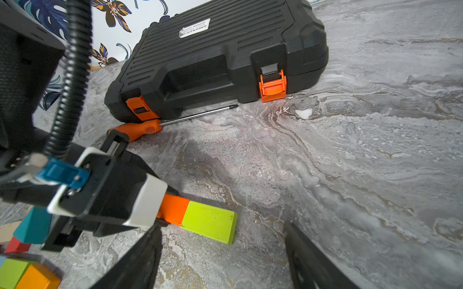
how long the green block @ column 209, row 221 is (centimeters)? 6.0 centimeters
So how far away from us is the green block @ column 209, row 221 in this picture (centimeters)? 17.7 centimeters
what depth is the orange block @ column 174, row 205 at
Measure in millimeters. 198 millimeters
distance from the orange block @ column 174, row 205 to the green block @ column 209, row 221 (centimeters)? 5.1 centimeters
